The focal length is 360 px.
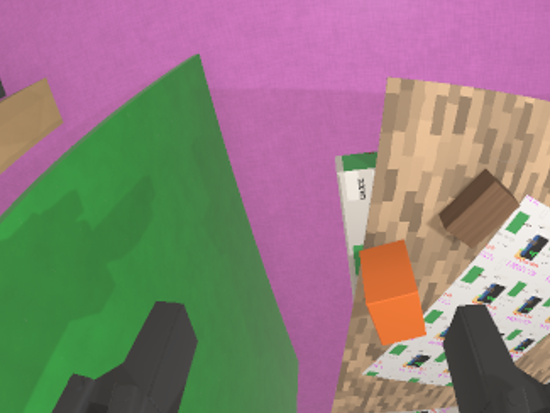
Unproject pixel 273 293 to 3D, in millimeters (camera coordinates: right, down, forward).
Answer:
(-10, 362, 1458)

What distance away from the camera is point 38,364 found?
0.32m

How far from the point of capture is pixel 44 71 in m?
0.98

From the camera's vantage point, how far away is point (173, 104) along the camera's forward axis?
2.483 feet

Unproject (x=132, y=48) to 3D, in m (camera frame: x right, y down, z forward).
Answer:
(-0.426, -0.461, 0.928)

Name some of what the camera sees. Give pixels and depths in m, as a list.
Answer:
- block (391,293): 0.238 m

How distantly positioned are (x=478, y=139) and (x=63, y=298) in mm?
466

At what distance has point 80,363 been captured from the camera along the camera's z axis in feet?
1.26

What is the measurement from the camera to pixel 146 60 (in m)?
0.95

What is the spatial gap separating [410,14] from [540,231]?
0.77 metres

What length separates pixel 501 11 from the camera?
2.431 ft

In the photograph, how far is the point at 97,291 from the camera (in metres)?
0.45

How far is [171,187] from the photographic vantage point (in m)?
0.72
